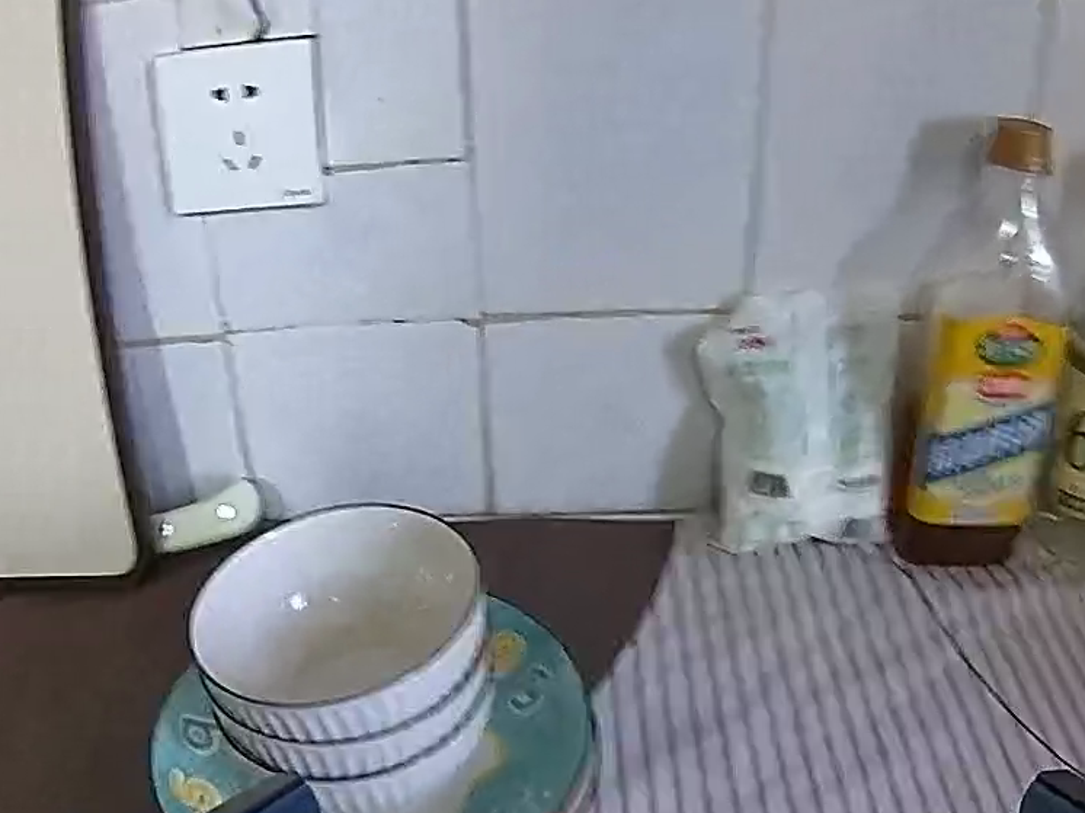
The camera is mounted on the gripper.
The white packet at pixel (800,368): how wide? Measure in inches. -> 3.8 inches or so.
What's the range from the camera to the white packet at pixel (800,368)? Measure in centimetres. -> Depth: 58.9 centimetres.
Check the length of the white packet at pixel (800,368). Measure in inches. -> About 5.4 inches, I think.
